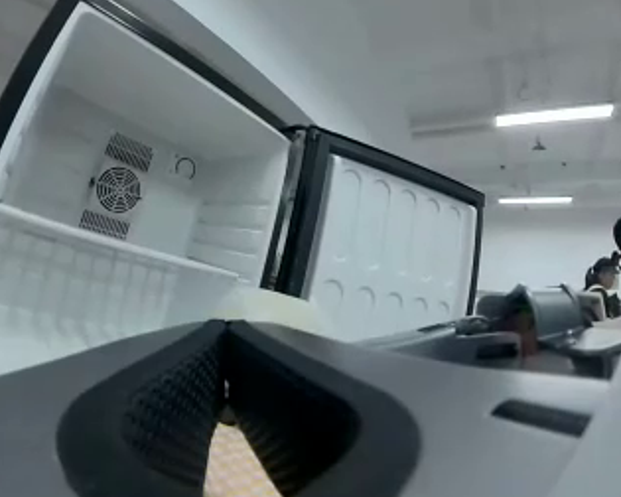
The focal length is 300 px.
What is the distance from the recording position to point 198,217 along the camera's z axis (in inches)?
22.23

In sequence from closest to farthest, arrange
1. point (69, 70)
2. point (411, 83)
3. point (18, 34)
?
point (69, 70) → point (18, 34) → point (411, 83)

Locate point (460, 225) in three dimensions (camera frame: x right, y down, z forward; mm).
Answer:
(296, -36, 600)

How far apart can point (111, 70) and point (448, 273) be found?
66.2 cm

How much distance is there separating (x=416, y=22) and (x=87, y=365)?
354.4cm

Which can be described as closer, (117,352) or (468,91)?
(117,352)

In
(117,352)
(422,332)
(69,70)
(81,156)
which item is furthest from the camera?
(81,156)

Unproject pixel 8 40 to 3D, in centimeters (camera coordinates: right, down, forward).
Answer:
(-290.8, -199.5, 146.6)

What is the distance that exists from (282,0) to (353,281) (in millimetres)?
2295

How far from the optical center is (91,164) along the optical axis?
0.388 m

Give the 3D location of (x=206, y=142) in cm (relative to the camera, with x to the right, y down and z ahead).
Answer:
(-18.7, -19.3, 50.0)

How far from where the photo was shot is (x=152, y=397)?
2.65 inches

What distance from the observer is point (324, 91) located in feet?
7.668

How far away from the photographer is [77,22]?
7.59 inches

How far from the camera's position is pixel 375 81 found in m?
3.164

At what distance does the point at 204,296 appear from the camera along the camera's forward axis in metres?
0.508

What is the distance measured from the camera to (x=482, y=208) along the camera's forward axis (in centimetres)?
62.5

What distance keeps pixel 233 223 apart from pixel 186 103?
0.221 meters

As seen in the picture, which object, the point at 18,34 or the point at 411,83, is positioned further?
the point at 411,83

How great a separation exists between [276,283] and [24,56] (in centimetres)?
43.1

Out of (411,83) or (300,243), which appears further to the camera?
(411,83)

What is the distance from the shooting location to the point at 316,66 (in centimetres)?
222.2

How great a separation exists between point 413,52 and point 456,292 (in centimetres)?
331.1
